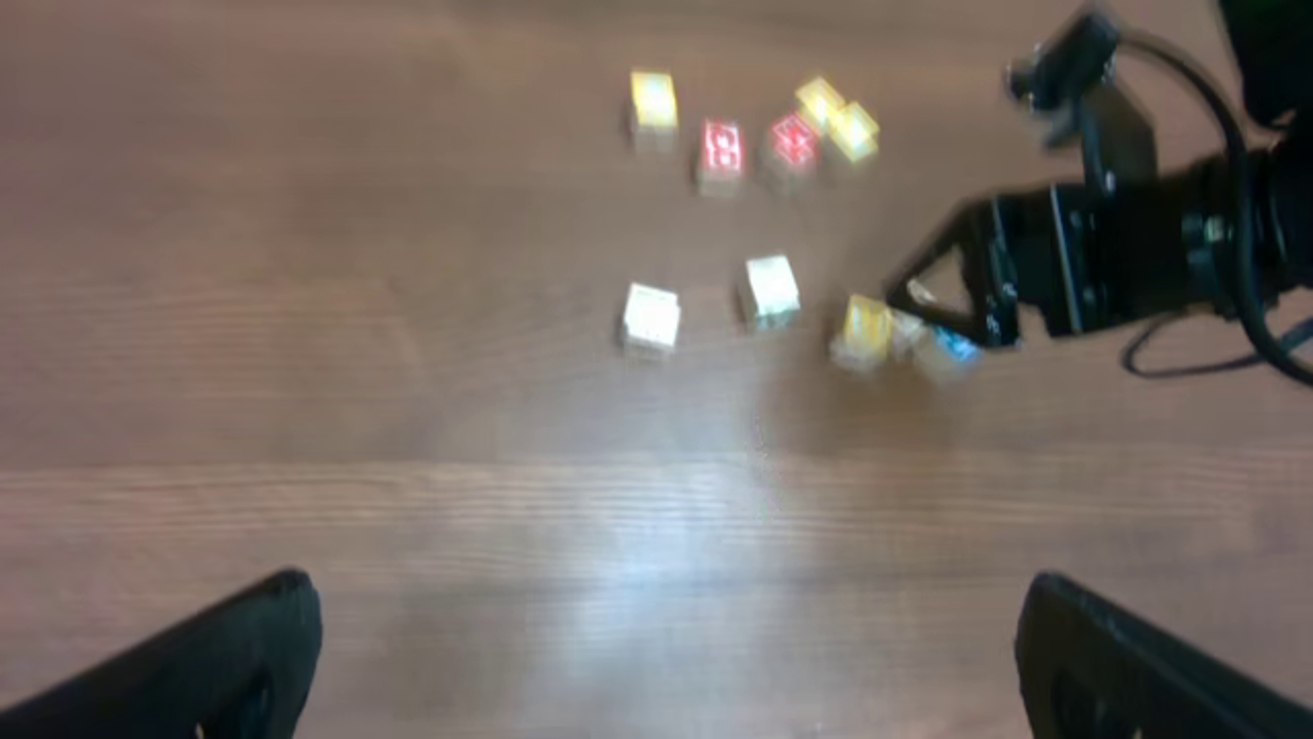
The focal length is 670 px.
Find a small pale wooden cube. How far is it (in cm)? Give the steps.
Location: (768, 290)
Opposite edges: (761, 257), (776, 328)
Size in the image = √((776 - 761)² + (328 - 257)²) = 73 px
True size ≈ 4.8 cm
Distance from the camera = focal length × true size / size in the image = 670 × 4.8 / 73 = 44.1 cm
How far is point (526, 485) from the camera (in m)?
0.392
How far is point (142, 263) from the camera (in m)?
0.396
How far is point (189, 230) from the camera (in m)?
0.406
